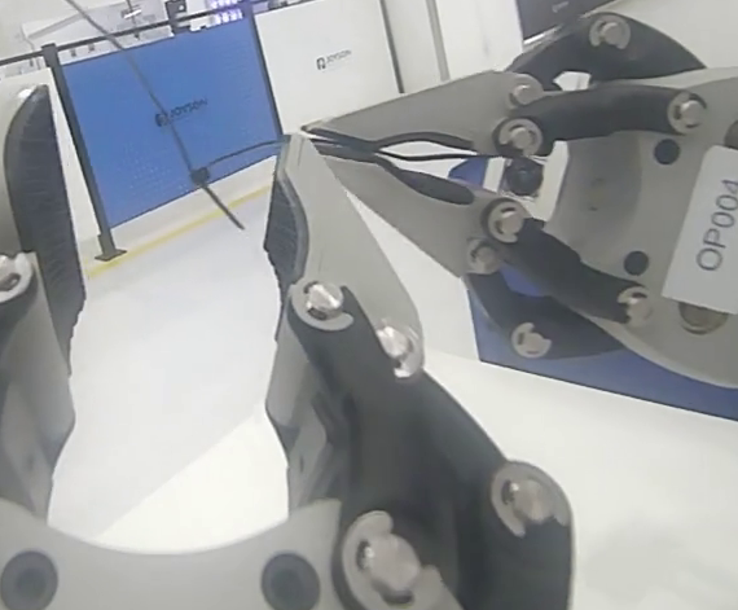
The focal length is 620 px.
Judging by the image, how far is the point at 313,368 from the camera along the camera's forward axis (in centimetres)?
8.8

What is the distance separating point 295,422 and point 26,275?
0.043 meters

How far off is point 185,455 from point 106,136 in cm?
198.4

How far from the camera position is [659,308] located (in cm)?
17.4

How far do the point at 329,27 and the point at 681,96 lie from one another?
429.6 cm

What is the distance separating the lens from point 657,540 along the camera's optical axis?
0.478m

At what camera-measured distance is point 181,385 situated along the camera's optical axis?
203.3 cm

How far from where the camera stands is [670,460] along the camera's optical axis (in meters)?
0.538

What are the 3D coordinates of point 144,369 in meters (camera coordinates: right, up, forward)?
(-0.756, -0.245, 2.141)

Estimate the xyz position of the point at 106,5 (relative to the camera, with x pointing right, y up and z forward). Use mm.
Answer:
(-2071, 2436, 4496)

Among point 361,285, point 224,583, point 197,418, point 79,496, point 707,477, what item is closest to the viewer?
point 224,583

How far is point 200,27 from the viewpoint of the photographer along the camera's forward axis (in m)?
3.323

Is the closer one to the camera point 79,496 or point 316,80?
point 79,496

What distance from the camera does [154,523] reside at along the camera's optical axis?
1.694 feet

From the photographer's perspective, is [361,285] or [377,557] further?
[361,285]

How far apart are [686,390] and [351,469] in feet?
2.081

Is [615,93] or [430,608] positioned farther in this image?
[615,93]

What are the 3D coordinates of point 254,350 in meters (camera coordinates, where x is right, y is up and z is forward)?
(-0.378, -0.161, 2.183)

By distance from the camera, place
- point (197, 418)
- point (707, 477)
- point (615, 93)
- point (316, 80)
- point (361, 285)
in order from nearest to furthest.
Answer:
point (361, 285) < point (615, 93) < point (707, 477) < point (197, 418) < point (316, 80)

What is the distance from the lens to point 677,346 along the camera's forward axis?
0.176 m

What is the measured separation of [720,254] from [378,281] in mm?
100

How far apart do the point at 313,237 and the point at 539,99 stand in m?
0.090

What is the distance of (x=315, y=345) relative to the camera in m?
0.090
